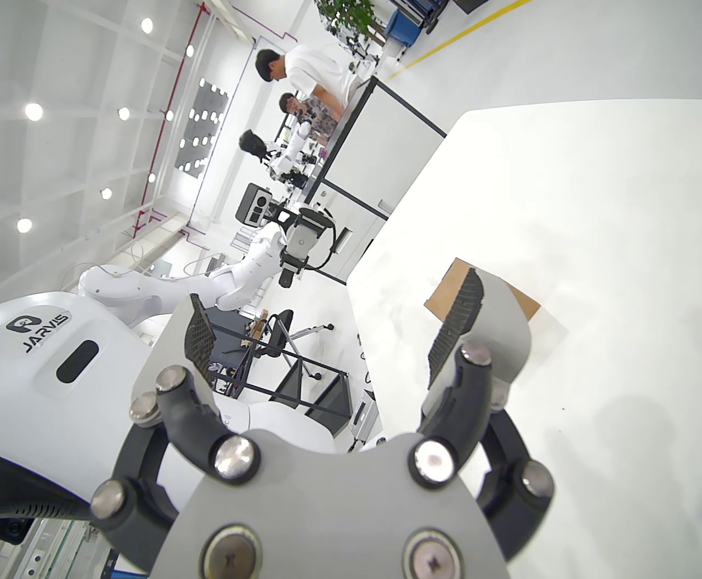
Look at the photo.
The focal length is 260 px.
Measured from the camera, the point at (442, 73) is 2.28 m away.
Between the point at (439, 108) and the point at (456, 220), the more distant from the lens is the point at (439, 108).
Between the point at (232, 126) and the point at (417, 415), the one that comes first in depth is the point at (417, 415).
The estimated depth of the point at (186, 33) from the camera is 5.28 m.
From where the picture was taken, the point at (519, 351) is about 0.08 m away.
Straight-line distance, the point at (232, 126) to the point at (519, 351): 7.30 m.
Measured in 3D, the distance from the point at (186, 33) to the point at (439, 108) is 6.47 m.
